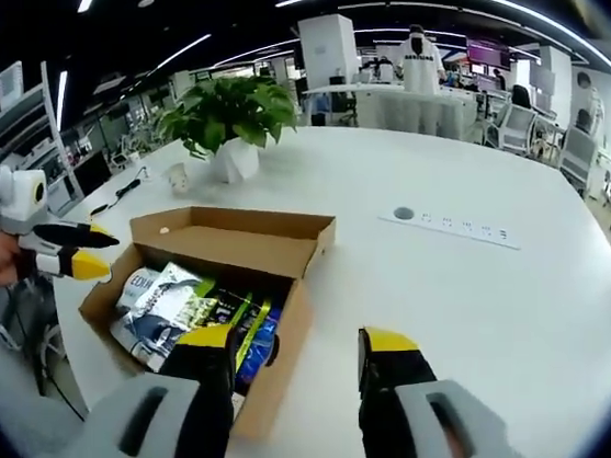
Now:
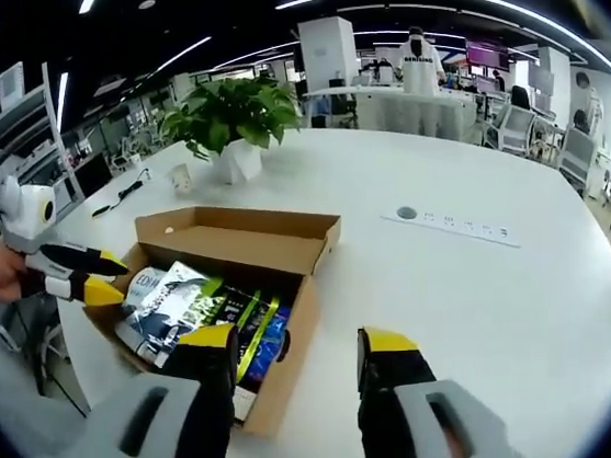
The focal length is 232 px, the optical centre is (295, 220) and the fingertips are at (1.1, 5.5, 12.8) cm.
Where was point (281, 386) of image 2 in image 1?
[270, 389]
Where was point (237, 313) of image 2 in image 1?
[228, 315]
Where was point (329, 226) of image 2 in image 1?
[323, 227]
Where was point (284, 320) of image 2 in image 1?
[275, 323]
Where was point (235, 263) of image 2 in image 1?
[227, 265]
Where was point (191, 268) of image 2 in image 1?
[184, 270]
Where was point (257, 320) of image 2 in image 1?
[248, 322]
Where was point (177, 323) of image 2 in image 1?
[169, 325]
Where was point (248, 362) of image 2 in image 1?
[238, 364]
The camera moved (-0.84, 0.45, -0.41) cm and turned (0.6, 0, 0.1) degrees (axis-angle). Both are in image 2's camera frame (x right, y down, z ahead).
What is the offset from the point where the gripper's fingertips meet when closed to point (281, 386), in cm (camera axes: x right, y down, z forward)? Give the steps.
Same point in image 1: (270, 389)
Lens distortion: too large to triangulate
Estimated depth ≈ 16.3 cm
Right of the camera ≈ -1.3 cm
Down from the camera ≈ 14.3 cm
From the fingertips = (right, down, depth) - fingertips = (-1.3, 14.3, 16.3) - (1.1, 5.5, 12.8) = (-2.4, 8.8, 3.5) cm
If I closed now, would that point be between the fingertips? no
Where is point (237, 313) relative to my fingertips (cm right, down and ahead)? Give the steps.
Same point in image 1: (228, 315)
Lens distortion: small
Corrected for the turn = (228, 315) rotated by (-0.6, 0, -0.1) degrees = (228, 318)
Parallax in x = 228 - 237 = -9 px, too small to triangulate
Estimated depth ≈ 22.4 cm
Right of the camera ≈ -6.2 cm
Down from the camera ≈ 9.8 cm
From the fingertips = (right, down, depth) - fingertips = (-6.2, 9.8, 22.4) - (1.1, 5.5, 12.8) = (-7.3, 4.3, 9.6) cm
If I closed now, would that point be between the fingertips? no
